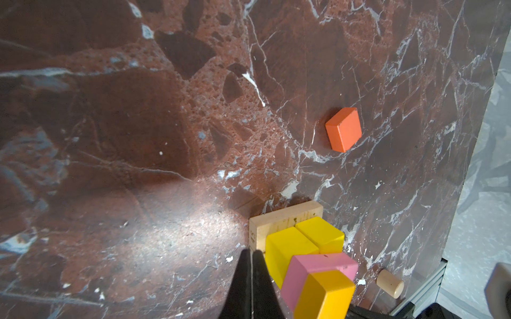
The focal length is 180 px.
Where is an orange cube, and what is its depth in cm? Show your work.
Pixel: (343, 125)
Edge pixels: (339, 111), (349, 148)
Size in pixels = sqrt((349 - 339)**2 + (148 - 111)**2) = 38 px
Physical size ~ 3.5 cm
Depth = focal length * physical size / size in pixels = 180 * 3.5 / 38 = 16.6 cm
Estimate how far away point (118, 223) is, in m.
0.11
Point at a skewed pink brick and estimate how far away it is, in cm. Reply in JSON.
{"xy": [306, 264], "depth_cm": 11.7}
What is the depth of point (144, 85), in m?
0.10
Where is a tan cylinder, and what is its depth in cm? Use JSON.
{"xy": [389, 282], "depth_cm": 30.0}
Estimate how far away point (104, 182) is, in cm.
10.2
